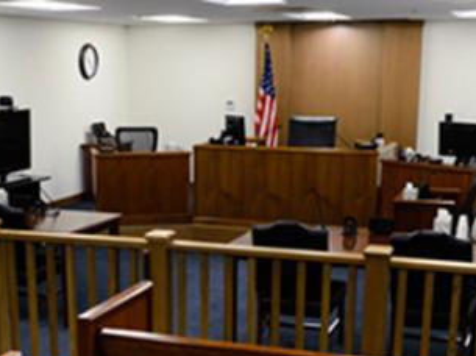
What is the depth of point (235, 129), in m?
8.66
